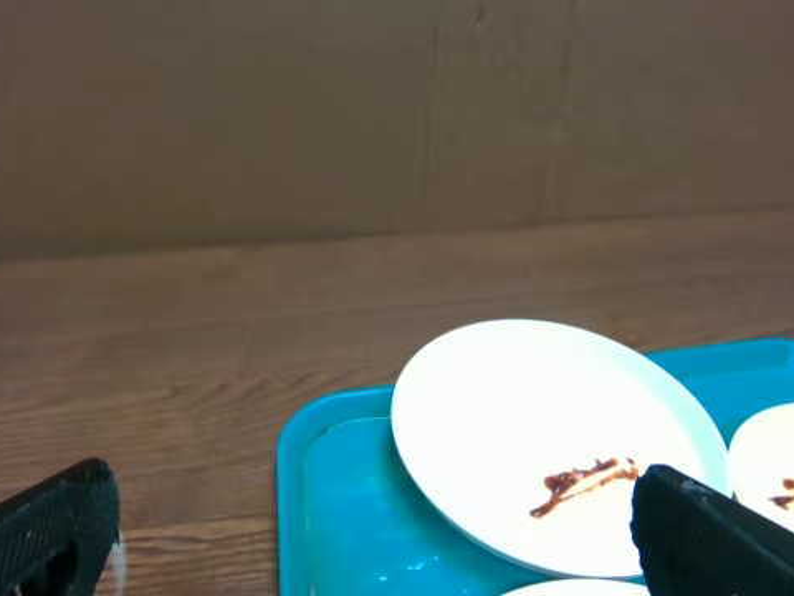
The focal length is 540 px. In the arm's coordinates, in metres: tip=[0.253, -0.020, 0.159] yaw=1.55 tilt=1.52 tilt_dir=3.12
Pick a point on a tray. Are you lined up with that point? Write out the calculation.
Tray: pixel (368, 543)
Where the gripper would land, going straight down: below the picture
Offset right in the picture ≈ -0.003 m
Offset up in the picture ≈ 0.111 m
Picture right, in the arm's axes = (cos(yaw), sin(yaw)) = (cos(1.55), sin(1.55)) = (0.021, 1.000)
Picture up, in the arm's axes = (-sin(yaw), cos(yaw)) = (-1.000, 0.021)
Move = offset right × picture right + offset up × picture up = -0.003 × (0.021, 1.000) + 0.111 × (-1.000, 0.021) = (-0.111, -0.001) m
Target = tip + move = (0.253, -0.020) + (-0.111, -0.001) = (0.142, -0.021) m
Distance to move = √((-0.111)² + (-0.001)²) = 0.111 m
Lined up (within 0.02 m)? 0.111 ≥ 0.02, so no
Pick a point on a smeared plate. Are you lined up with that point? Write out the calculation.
Smeared plate: pixel (526, 399)
Where the gripper would land, going straight down: below the picture
Offset right in the picture ≈ 0.099 m
Offset up in the picture ≈ 0.209 m
Picture right, in the arm's axes = (cos(yaw), sin(yaw)) = (cos(1.55), sin(1.55)) = (0.021, 1.000)
Picture up, in the arm's axes = (-sin(yaw), cos(yaw)) = (-1.000, 0.021)
Move = offset right × picture right + offset up × picture up = 0.099 × (0.021, 1.000) + 0.209 × (-1.000, 0.021) = (-0.207, 0.103) m
Target = tip + move = (0.253, -0.020) + (-0.207, 0.103) = (0.046, 0.083) m
Distance to move = √((-0.207)² + 0.103²) = 0.231 m
Lined up (within 0.02 m)? 0.231 ≥ 0.02, so no
